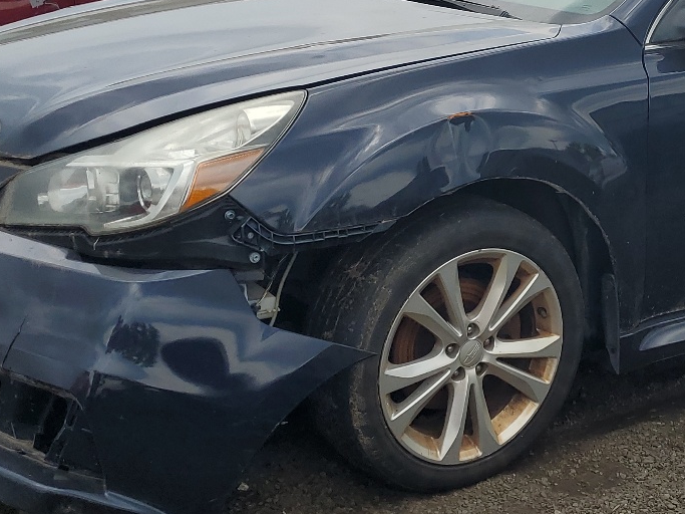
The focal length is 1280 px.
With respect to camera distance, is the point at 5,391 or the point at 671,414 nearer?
the point at 5,391

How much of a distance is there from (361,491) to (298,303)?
54 cm

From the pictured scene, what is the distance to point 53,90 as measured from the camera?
10.0 ft

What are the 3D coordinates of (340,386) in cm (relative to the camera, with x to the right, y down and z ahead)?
(0, 29, 299)

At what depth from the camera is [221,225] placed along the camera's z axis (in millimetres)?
2783

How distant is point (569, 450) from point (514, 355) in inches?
16.9

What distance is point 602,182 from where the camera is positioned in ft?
10.7

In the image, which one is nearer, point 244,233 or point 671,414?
point 244,233

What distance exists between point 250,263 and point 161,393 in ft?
1.06

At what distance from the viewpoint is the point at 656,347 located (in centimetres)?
347

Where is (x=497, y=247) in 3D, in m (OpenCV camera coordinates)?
(0.38, -0.02, 3.10)

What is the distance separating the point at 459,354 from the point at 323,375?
414 mm

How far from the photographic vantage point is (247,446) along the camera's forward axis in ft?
9.27

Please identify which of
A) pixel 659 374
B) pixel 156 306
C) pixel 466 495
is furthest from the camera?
pixel 659 374

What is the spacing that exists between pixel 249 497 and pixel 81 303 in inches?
29.6

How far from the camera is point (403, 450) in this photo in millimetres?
3101

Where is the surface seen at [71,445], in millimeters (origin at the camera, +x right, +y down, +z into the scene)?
(-537, 373, 2731)

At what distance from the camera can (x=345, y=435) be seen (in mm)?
3044

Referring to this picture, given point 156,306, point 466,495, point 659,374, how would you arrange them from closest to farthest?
point 156,306
point 466,495
point 659,374

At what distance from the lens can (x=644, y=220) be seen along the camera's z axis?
3.36 meters

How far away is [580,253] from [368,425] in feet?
2.49

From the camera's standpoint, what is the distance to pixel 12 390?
2799 mm
